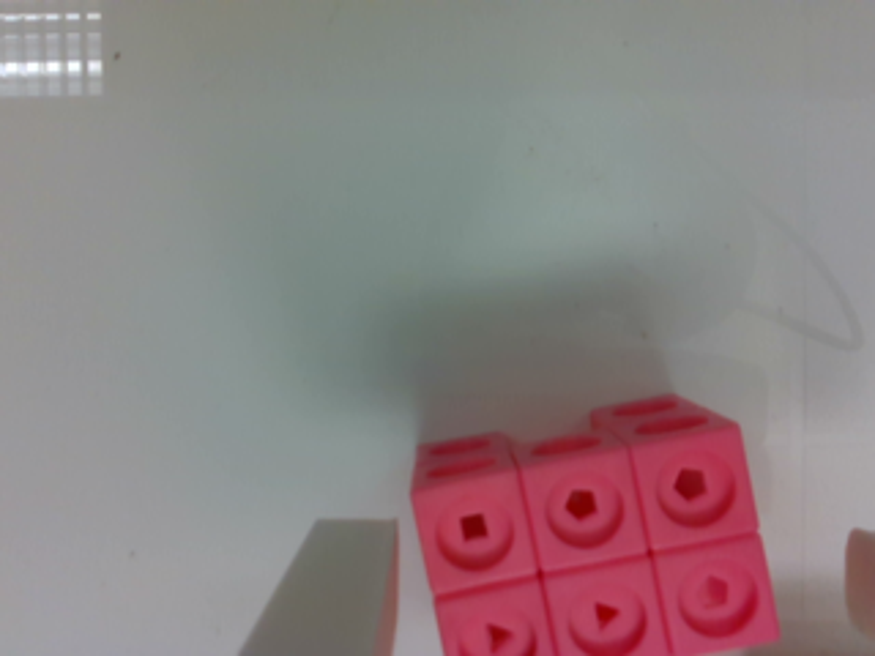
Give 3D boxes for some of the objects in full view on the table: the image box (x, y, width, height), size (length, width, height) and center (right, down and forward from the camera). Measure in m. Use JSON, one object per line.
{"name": "pink plastic cube", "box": [593, 396, 164, 153], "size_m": [0.021, 0.020, 0.038], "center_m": [0.044, 0.026, 0.164]}

